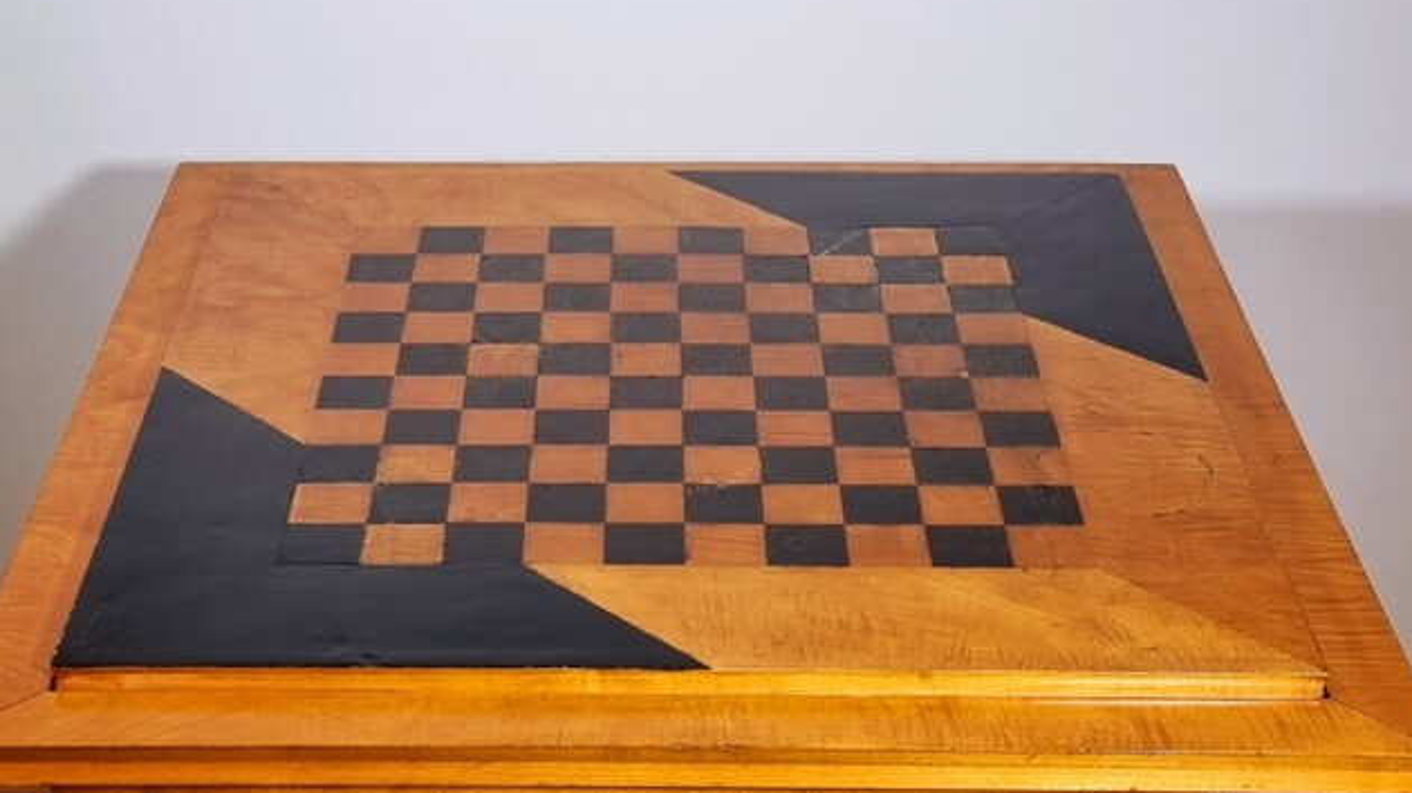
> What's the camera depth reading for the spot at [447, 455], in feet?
about 6.9 feet
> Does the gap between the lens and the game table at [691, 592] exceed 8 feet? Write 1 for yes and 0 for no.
0
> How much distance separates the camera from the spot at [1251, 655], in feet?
about 6.3 feet
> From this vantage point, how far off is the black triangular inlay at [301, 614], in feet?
about 6.4 feet
